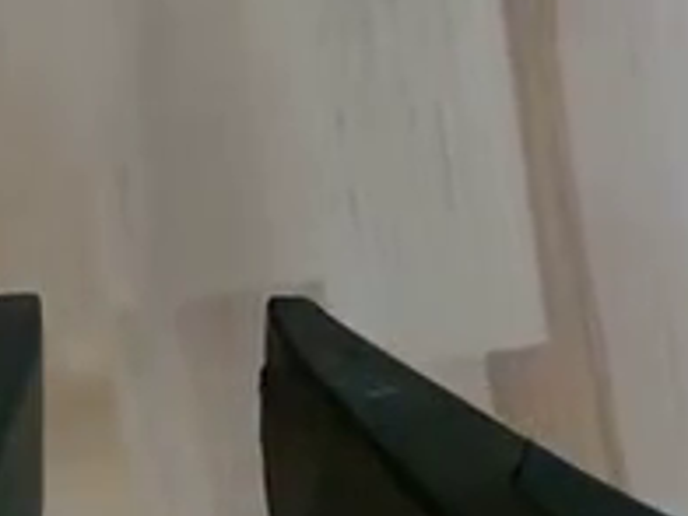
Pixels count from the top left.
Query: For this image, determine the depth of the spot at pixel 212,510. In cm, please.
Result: 22.6 centimetres
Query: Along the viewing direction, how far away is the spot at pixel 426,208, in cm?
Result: 23.3 centimetres
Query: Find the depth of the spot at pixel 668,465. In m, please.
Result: 0.252 metres
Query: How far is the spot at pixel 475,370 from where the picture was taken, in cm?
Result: 23.9 centimetres
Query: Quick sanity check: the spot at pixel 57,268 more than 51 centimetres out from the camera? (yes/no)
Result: no
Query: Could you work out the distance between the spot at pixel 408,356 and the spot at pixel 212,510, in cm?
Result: 4.9 centimetres
